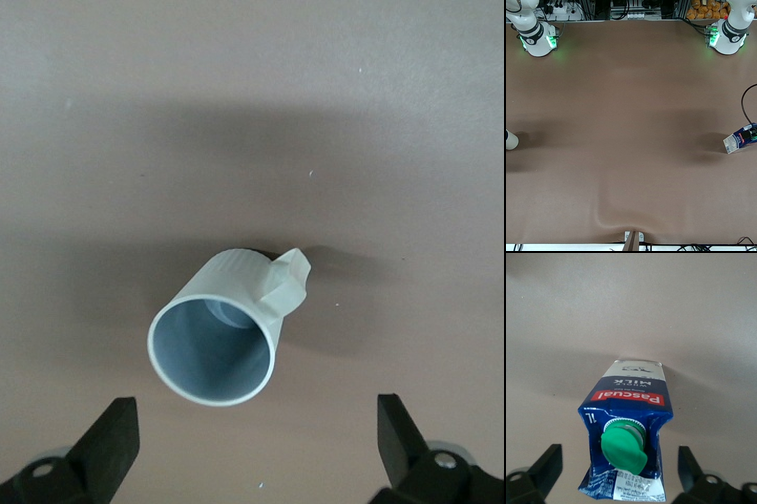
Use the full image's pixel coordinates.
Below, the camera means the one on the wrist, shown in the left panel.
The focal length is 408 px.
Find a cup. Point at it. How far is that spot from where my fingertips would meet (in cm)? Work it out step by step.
Where the fingertips would meet: at (259, 401), depth ≈ 16.4 cm
Cup: at (227, 331), depth ≈ 35.5 cm
Ahead = object depth − fingertip depth = 35.5 − 16.4 = 19.1 cm
Right of the fingertips ≈ -4.0 cm
Down from the fingertips ≈ 0.8 cm
Total distance = √(ahead² + right² + down²) = √(19.1² + (-4.0)² + 0.8²) = 19.5 cm
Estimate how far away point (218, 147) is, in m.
0.314
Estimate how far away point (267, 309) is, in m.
0.263
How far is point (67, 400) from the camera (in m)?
0.422
